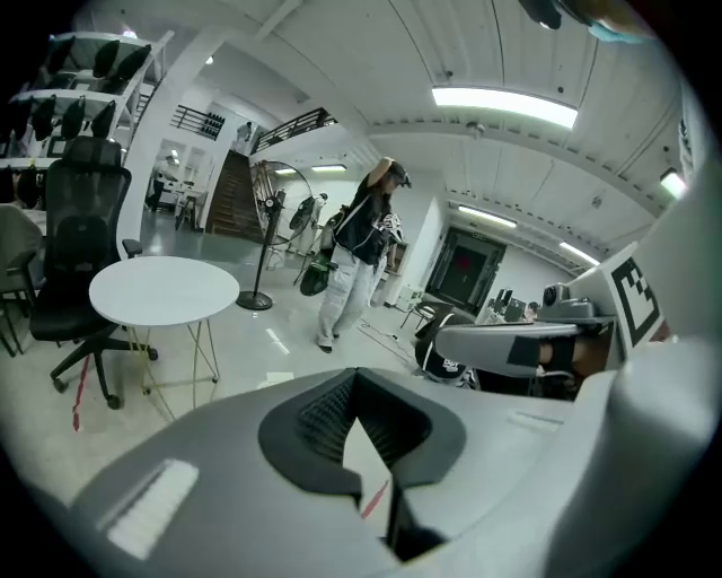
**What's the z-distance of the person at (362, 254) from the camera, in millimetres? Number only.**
1238

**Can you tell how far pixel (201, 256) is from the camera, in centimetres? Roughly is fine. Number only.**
150

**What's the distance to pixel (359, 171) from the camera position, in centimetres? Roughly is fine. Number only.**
372

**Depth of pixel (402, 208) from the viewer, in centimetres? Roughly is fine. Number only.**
315

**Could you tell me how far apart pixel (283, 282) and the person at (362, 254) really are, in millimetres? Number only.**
1591

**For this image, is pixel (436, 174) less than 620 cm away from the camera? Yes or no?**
Yes.

